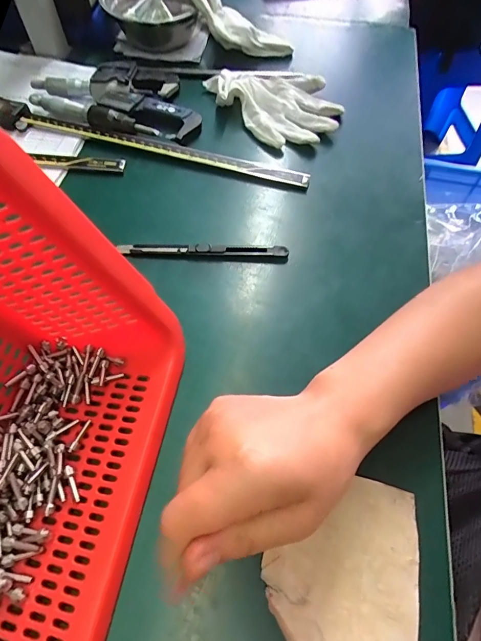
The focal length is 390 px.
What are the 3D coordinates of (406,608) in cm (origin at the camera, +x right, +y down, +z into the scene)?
(9.3, 16.1, 21.7)

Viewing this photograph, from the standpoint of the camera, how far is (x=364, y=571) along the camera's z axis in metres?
0.223

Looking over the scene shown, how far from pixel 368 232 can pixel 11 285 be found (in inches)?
11.24

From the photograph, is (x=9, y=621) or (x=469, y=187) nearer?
(x=9, y=621)

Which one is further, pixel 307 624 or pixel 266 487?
pixel 307 624

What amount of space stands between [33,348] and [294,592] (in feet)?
0.745

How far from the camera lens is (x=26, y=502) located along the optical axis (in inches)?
9.25

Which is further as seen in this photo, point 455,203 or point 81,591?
point 455,203

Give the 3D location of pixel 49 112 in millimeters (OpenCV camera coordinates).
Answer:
(-202, -221, 411)

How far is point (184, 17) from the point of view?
44.4 cm

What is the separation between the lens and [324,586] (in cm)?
21.9

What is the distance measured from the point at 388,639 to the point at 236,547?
0.391ft

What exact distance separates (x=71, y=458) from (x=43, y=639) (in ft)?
0.305

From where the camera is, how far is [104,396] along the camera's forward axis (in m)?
0.273

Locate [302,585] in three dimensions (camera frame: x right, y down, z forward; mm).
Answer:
(35, 150, 219)

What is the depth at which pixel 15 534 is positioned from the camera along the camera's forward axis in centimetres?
23.1

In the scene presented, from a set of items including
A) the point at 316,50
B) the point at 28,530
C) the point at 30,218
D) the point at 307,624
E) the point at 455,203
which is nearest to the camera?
the point at 30,218

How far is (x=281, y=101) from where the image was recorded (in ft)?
1.355

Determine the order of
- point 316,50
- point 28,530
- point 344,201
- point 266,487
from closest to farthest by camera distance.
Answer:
1. point 266,487
2. point 28,530
3. point 344,201
4. point 316,50

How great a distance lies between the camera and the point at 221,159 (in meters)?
0.385

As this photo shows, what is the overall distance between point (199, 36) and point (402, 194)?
0.330 meters

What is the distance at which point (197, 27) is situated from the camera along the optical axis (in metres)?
0.478

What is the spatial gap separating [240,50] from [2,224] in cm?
38.8
